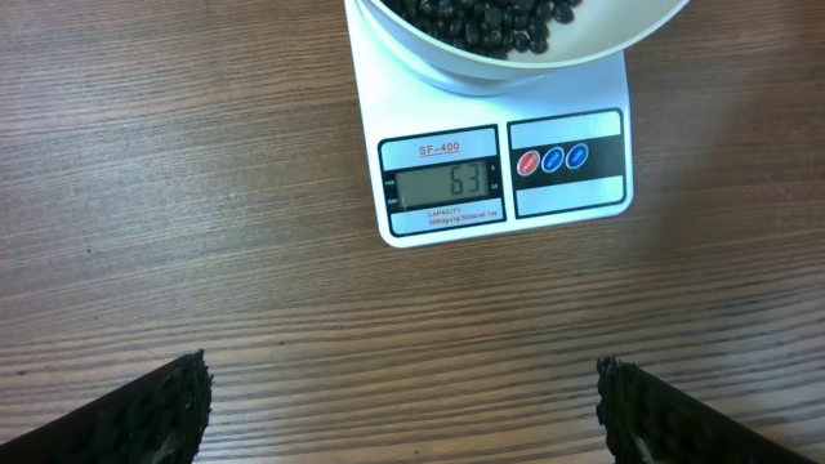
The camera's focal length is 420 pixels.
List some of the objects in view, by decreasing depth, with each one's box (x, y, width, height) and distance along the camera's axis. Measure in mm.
1. white digital kitchen scale: [345, 0, 288, 247], 236 mm
2. black bean: [526, 19, 23, 22], 208 mm
3. black bean: [513, 32, 17, 21], 207 mm
4. black bean: [501, 31, 15, 21], 206 mm
5. black bean: [482, 30, 21, 19], 203 mm
6. black bean: [465, 22, 17, 24], 200 mm
7. black bean: [483, 8, 21, 23], 199 mm
8. black bean: [449, 17, 16, 20], 198 mm
9. white bowl: [360, 0, 330, 80], 197 mm

